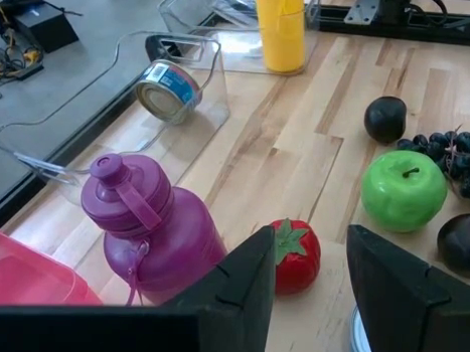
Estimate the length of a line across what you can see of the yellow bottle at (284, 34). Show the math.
Real size ≈ 7.0 cm
Endpoints: (261, 34), (304, 34)
Size in pixels = 304 − 261 = 43 px
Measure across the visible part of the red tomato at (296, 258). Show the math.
Real size ≈ 6.1 cm
Endpoints: (294, 221), (299, 291)
Size in pixels = √((299 − 294)² + (291 − 221)²) = 70 px
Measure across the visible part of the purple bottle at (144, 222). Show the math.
Real size ≈ 6.5 cm
Endpoints: (104, 243), (197, 197)
Size in pixels = √((197 − 104)² + (243 − 197)²) = 104 px
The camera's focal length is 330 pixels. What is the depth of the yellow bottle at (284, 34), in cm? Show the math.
Distance from the camera = focal length × real size ÷ size in pixels = 330 × 7.0 ÷ 43 = 53.7 cm
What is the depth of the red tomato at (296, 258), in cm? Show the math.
Distance from the camera = focal length × real size ÷ size in pixels = 330 × 6.1 ÷ 70 = 28.8 cm
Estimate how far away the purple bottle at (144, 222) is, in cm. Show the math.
Distance from the camera = focal length × real size ÷ size in pixels = 330 × 6.5 ÷ 104 = 20.6 cm
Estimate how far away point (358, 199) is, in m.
0.38
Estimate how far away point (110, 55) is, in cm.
255.7
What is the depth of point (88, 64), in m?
2.50
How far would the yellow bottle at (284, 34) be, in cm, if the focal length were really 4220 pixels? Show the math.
Distance from the camera = focal length × real size ÷ size in pixels = 4220 × 7.0 ÷ 43 = 687.0 cm
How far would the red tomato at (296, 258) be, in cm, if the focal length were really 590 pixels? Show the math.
Distance from the camera = focal length × real size ÷ size in pixels = 590 × 6.1 ÷ 70 = 51.4 cm
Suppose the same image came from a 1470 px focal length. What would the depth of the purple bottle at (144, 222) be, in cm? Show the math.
Distance from the camera = focal length × real size ÷ size in pixels = 1470 × 6.5 ÷ 104 = 91.9 cm
